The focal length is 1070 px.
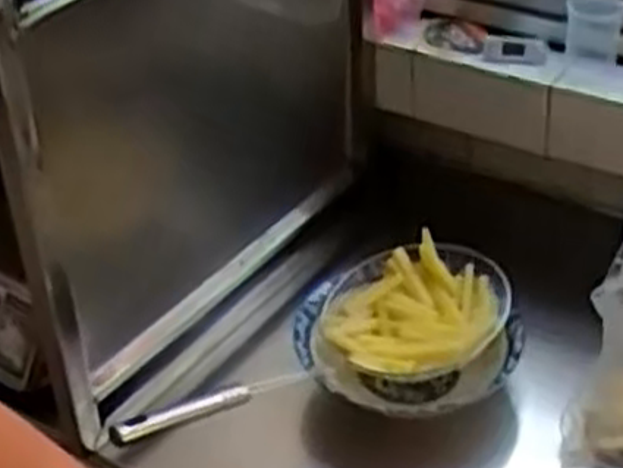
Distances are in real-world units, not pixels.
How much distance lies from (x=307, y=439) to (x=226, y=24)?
495 mm

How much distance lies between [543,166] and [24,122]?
2.102 ft

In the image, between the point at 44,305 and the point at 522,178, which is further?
the point at 522,178

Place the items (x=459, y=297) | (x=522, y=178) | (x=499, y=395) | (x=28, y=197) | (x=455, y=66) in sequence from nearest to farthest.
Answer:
(x=28, y=197) → (x=499, y=395) → (x=459, y=297) → (x=455, y=66) → (x=522, y=178)

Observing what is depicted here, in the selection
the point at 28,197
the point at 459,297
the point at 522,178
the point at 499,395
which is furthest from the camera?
the point at 522,178

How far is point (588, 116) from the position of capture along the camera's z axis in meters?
1.032

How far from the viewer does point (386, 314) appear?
3.288ft

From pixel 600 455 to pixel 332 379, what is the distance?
0.786 ft

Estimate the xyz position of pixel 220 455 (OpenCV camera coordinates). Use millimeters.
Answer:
(-75, 183, 890)

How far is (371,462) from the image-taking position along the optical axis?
91.8cm

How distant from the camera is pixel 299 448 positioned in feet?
3.032

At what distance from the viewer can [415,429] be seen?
0.913 m

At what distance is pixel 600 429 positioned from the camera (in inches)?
36.04

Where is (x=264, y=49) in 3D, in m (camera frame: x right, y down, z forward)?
(-0.052, -0.205, 1.182)

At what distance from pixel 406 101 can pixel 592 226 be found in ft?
0.860

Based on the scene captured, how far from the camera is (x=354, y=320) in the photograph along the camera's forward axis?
3.244 ft

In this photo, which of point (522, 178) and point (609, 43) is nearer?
point (609, 43)

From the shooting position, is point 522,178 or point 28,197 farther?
point 522,178

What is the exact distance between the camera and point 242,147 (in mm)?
1263

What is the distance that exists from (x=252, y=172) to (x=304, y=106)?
122 millimetres

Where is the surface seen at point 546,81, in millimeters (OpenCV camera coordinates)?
(232, -151, 1042)

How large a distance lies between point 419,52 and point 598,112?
0.655 feet

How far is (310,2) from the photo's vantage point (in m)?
1.122
